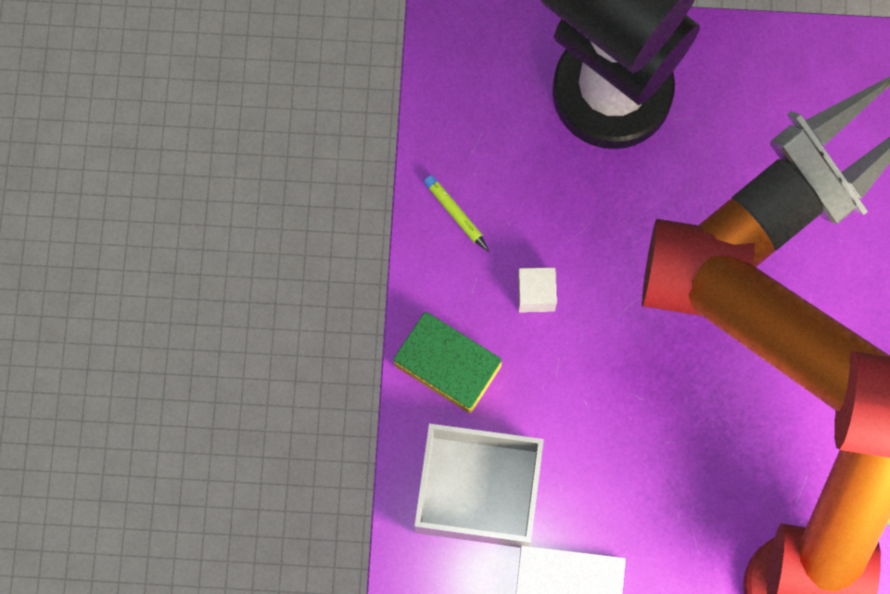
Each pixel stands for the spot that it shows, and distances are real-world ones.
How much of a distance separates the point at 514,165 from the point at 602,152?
0.10 m

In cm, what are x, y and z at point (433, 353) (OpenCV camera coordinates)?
(-1.3, 6.2, 206.4)

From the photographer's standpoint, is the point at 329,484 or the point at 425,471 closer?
the point at 425,471

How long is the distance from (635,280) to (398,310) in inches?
10.66

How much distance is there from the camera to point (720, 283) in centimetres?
177.9

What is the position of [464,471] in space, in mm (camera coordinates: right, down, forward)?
(21, 192, 2062)

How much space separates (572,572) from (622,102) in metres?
0.52

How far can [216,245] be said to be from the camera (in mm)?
3022

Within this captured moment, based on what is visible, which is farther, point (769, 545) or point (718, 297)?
point (769, 545)

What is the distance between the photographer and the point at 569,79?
7.023 ft

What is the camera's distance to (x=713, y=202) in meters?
2.14

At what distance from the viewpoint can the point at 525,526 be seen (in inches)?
80.61

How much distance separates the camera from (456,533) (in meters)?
2.00

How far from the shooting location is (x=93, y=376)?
2969 mm

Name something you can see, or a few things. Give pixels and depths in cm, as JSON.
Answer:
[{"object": "bin", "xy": [478, 485], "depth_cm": 205.8}, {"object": "cube", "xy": [537, 290], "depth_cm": 207.4}]

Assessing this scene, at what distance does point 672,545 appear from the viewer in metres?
2.04

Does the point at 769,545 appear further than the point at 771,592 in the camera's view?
Yes

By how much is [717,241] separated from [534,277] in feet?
1.03
